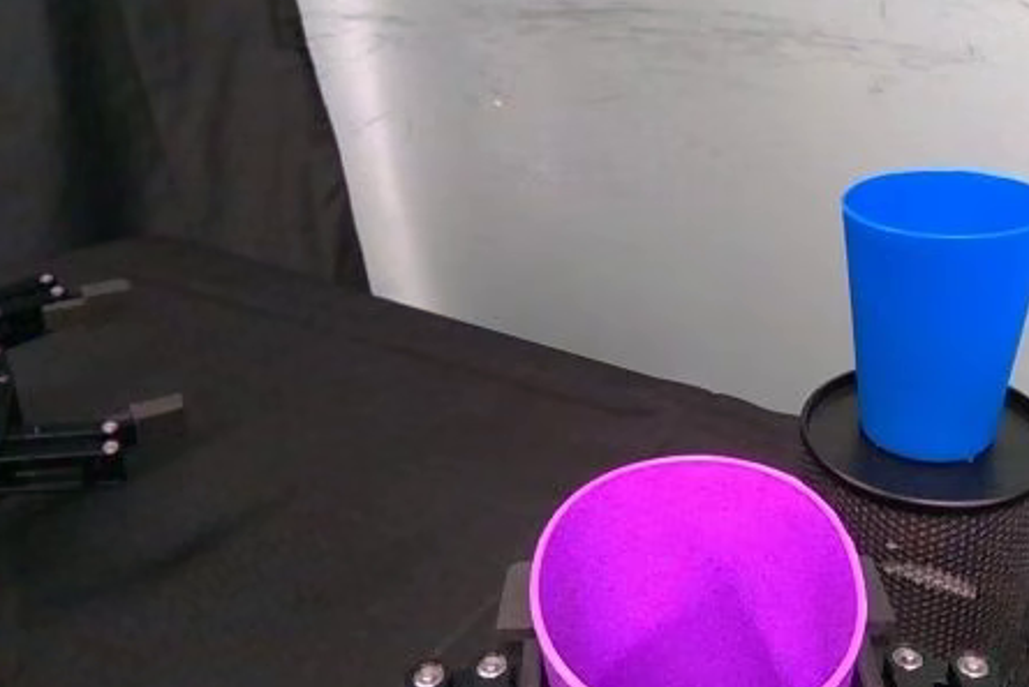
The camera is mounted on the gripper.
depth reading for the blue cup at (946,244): 25 cm
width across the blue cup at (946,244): 5 cm
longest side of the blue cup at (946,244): 10 cm
